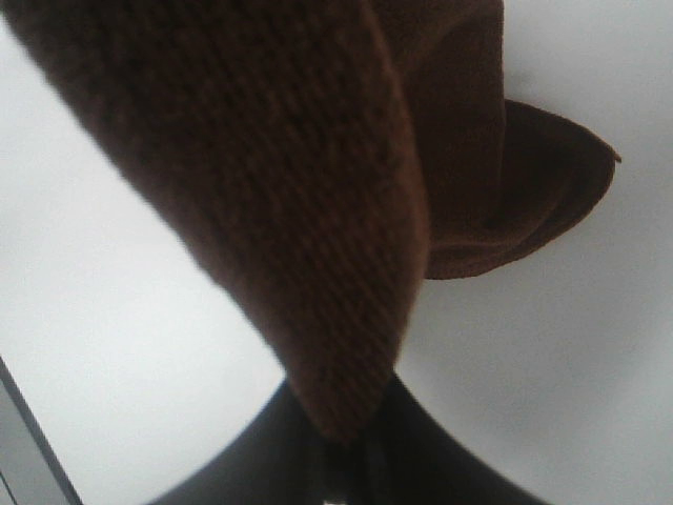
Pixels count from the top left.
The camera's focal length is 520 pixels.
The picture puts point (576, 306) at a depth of 0.185 m.
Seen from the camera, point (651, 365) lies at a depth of 0.177 m.
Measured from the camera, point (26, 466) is 0.220 m away.
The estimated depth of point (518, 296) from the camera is 0.189 m.
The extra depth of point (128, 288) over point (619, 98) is 0.044 m.
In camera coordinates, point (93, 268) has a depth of 0.236 m.
